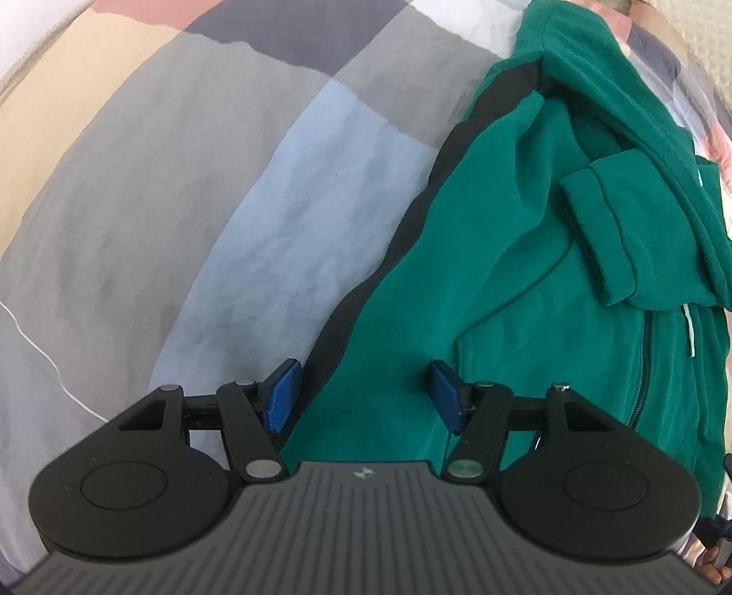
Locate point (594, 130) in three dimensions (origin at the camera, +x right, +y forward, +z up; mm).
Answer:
(231, 263, 160)

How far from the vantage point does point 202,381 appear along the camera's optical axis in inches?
6.38

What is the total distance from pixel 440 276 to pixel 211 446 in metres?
0.145

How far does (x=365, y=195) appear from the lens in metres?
0.211

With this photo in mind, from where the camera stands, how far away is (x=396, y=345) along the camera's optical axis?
0.475 ft

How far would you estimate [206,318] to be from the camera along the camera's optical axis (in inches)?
6.70

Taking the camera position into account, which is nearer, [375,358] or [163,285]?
[375,358]

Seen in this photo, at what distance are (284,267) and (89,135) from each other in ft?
0.616

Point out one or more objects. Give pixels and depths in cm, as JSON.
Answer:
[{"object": "large green hooded jacket", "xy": [502, 283], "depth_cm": 20.2}, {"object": "patchwork bedspread", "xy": [182, 183], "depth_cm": 18.3}, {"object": "sleeve cuff", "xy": [599, 228], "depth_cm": 22.6}]

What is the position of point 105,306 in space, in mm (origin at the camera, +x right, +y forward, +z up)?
(-148, 156, -10)

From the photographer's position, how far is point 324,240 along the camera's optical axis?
197 mm

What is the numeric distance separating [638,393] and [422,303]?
0.242 meters

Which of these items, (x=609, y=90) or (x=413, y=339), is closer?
(x=413, y=339)

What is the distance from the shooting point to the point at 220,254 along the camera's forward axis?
179 millimetres

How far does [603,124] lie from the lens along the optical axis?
0.257m

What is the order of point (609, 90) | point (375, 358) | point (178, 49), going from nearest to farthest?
1. point (375, 358)
2. point (178, 49)
3. point (609, 90)

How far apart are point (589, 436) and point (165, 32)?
38.3cm

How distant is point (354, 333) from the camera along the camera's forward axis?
0.148m
